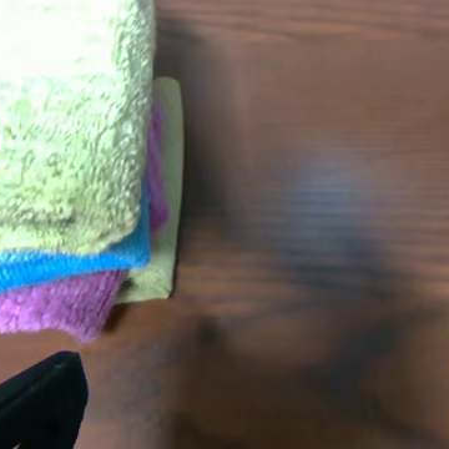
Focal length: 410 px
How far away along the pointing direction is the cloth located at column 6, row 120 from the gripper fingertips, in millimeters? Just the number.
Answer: 23
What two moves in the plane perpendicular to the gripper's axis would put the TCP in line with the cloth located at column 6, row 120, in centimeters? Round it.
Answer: 6 to the left, 5 up
